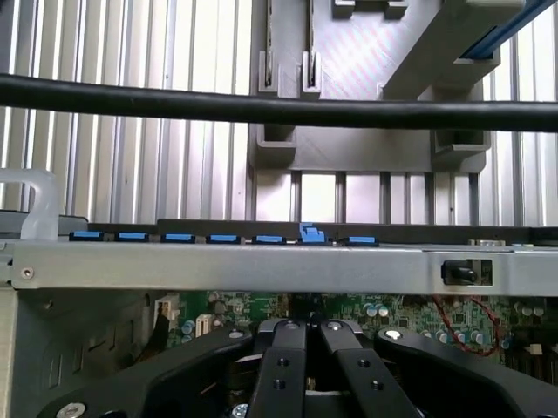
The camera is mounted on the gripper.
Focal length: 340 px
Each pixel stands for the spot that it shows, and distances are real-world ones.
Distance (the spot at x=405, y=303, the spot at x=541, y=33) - 28.5 cm
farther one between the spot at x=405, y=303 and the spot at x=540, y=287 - the spot at x=405, y=303
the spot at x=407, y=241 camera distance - 28.3 cm
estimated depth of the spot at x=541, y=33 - 31.9 cm
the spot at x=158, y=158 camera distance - 30.7 cm
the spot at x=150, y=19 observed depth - 31.4 cm
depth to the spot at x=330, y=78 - 30.4 cm
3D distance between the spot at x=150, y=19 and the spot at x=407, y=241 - 30.5 cm
